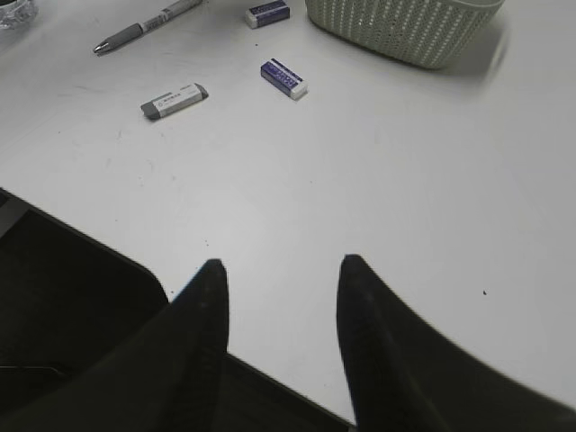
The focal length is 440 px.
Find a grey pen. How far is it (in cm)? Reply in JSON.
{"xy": [145, 27], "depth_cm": 46.6}
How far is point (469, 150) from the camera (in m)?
0.422
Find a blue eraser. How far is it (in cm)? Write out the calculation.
Pixel: (283, 78)
Endpoints: (263, 64), (304, 95)
Apparent size = sqrt((304 - 263)**2 + (95 - 64)**2) = 51 px
Physical size ~ 5.2 cm
Depth = focal length * physical size / apparent size = 440 * 5.2 / 51 = 44.9 cm
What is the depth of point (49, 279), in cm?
112.6
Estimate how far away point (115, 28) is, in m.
0.471
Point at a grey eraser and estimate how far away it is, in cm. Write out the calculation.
Pixel: (173, 101)
Endpoints: (144, 115), (202, 88)
Apparent size = sqrt((202 - 144)**2 + (115 - 88)**2) = 64 px
Physical size ~ 6.0 cm
Depth = focal length * physical size / apparent size = 440 * 6.0 / 64 = 41.2 cm
